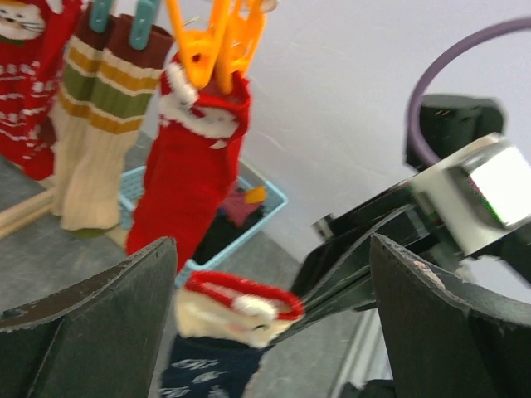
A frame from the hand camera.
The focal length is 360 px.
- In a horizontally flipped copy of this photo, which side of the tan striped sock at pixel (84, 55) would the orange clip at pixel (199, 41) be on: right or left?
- Left.
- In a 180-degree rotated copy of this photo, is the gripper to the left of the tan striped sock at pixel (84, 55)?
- Yes.
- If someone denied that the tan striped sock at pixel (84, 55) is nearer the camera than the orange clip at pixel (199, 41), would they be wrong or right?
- Right.
